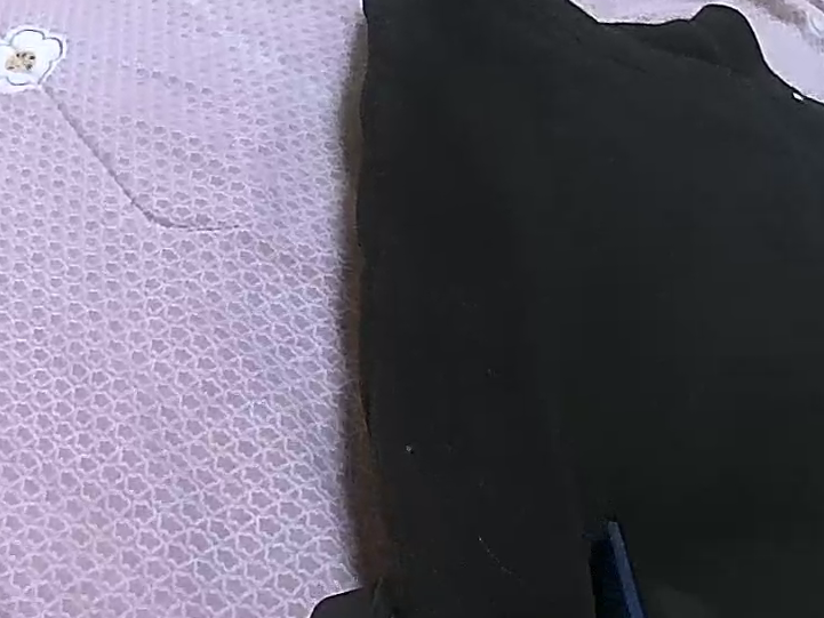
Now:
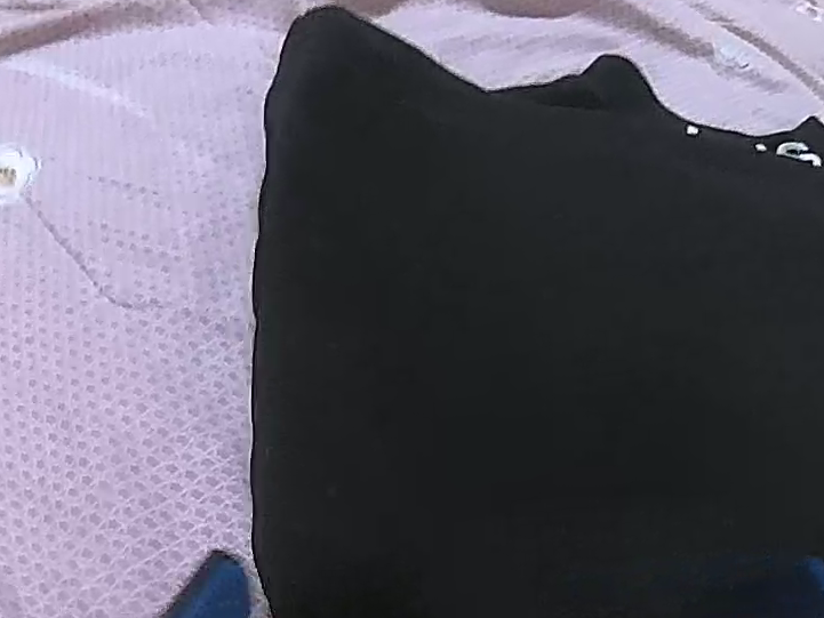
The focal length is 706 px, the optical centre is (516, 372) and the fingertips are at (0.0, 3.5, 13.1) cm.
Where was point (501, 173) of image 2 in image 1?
[622, 113]
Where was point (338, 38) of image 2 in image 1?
out of view
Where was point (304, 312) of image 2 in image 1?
[420, 246]
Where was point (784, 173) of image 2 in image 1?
out of view
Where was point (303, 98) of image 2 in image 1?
out of view
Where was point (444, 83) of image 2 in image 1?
[557, 5]
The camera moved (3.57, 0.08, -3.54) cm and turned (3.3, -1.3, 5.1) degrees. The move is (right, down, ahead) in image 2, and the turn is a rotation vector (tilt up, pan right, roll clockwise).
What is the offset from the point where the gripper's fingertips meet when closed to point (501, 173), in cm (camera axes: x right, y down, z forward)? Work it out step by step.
Match in image 1: (622, 113)
Lens distortion: small
Without the rotation = (622, 113) rotated by (-3.3, 1.3, -5.1) degrees = (615, 149)
Shift in x = 615 − 501 = 114 px
Pixels from centre = 615 − 516 = 99 px
Depth = (focal length × move right − pixels from centre × move ahead) / shift = (706 × 3.57 − 99 × (-3.54)) / 114 = (2520.42 − (-350.46)) / 114 = 2870.88 / 114 = 25.2 cm
Right of the camera ≈ -0.6 cm
Down from the camera ≈ -7.3 cm
From the fingertips = (right, down, depth) − fingertips = (-0.6, -7.3, 25.2) − (0.0, 3.5, 13.1) = (-0.6, -10.8, 12.1) cm
If I closed now, would that point be between the fingertips? no
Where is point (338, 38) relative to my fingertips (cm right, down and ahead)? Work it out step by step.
Match in image 1: out of view, so can't triangulate
Depth ≈ 22.2 cm
Right of the camera ≈ -6.2 cm
Down from the camera ≈ -11.7 cm
From the fingertips = (right, down, depth) − fingertips = (-6.2, -11.7, 22.2) − (0.0, 3.5, 13.1) = (-6.2, -15.2, 9.1) cm
If I closed now, would that point be between the fingertips? no
